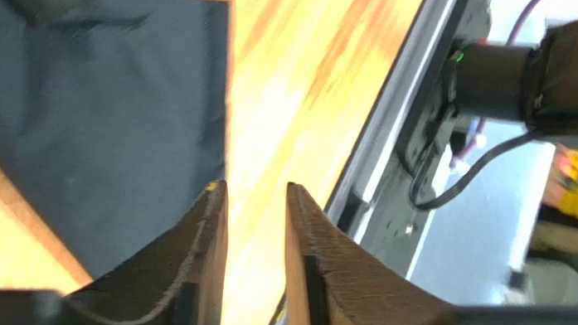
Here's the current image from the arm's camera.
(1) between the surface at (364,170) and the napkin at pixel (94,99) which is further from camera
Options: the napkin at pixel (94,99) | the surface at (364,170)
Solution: the surface at (364,170)
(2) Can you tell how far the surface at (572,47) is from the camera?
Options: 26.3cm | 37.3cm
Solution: 37.3cm
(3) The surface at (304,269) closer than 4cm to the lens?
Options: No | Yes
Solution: No
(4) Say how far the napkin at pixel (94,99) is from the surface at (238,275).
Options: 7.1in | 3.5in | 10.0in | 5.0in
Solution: 5.0in
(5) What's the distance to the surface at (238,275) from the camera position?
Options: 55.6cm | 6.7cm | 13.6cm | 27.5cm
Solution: 27.5cm
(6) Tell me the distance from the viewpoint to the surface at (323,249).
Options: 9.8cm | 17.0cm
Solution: 9.8cm
